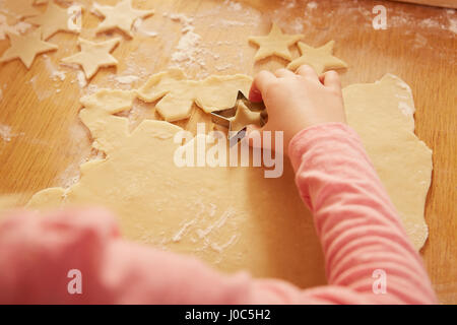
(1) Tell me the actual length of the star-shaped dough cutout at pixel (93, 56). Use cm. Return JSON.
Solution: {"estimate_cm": 6.0}
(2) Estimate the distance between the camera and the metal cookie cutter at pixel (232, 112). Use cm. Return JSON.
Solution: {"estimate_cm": 54.6}
